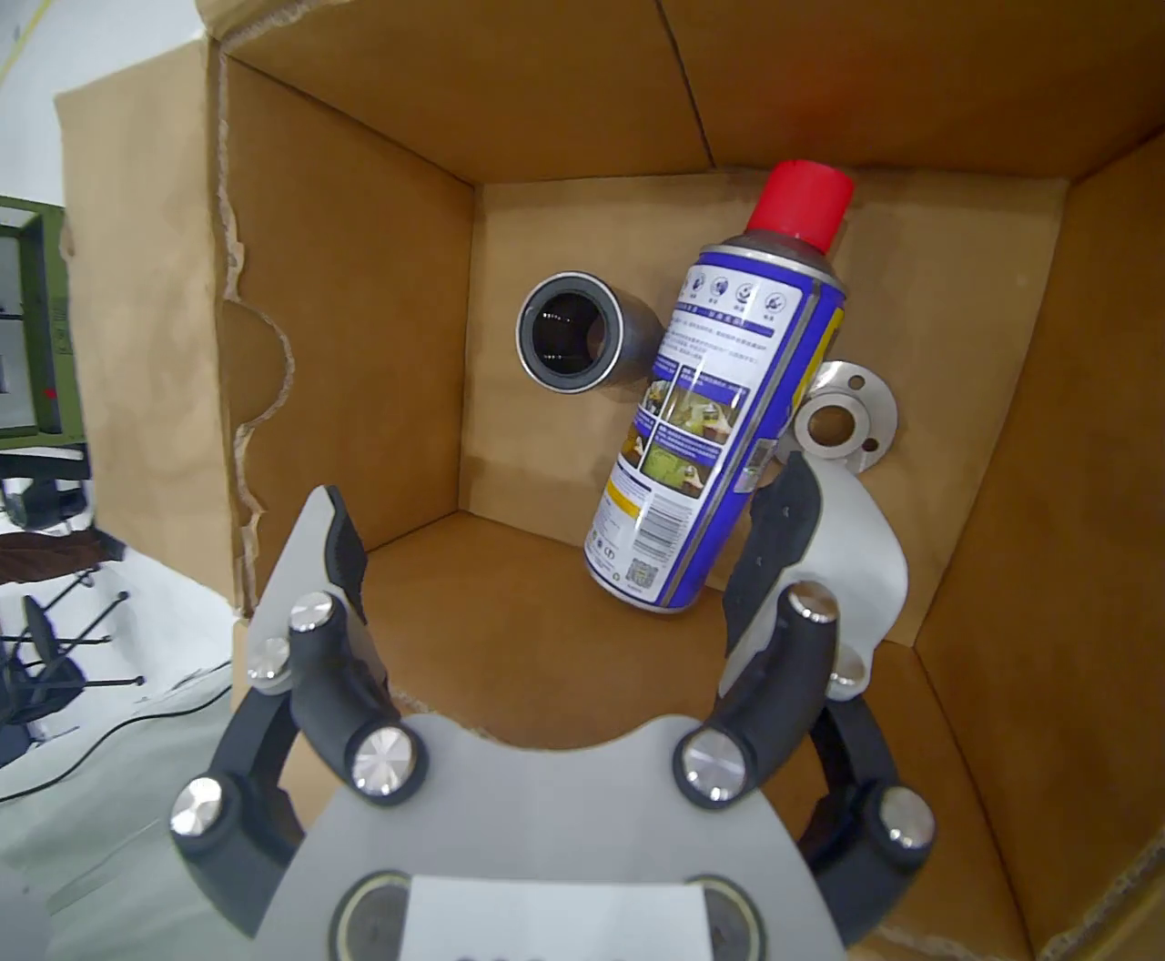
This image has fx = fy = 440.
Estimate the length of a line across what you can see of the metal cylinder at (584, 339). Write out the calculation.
True size ≈ 4.9 cm
Endpoints: (559, 391), (610, 287)
Size in the image = √((610 − 559)² + (391 − 287)²) = 116 px
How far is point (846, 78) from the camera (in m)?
0.121
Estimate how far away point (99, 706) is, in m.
2.515
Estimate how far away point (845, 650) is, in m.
0.072
